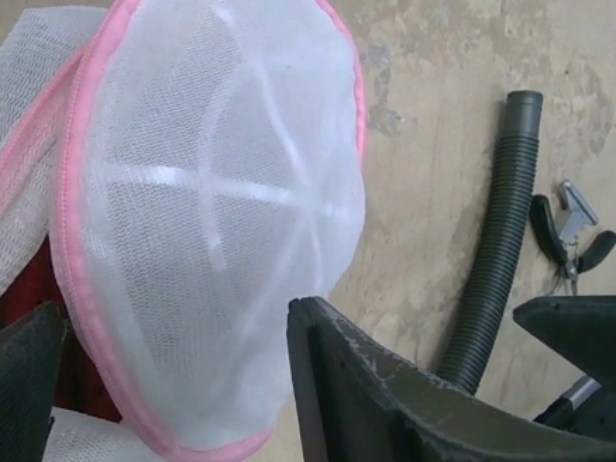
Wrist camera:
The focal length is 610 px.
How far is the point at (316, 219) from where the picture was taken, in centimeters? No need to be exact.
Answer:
About 19 centimeters.
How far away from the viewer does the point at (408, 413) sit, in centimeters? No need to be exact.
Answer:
Its depth is about 8 centimeters.
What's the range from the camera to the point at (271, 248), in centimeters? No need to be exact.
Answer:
The point at (271, 248) sits about 17 centimeters away.
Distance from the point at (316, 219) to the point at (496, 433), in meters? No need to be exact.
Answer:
Straight line: 0.12 meters.
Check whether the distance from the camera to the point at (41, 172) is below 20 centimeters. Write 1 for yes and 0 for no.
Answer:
1
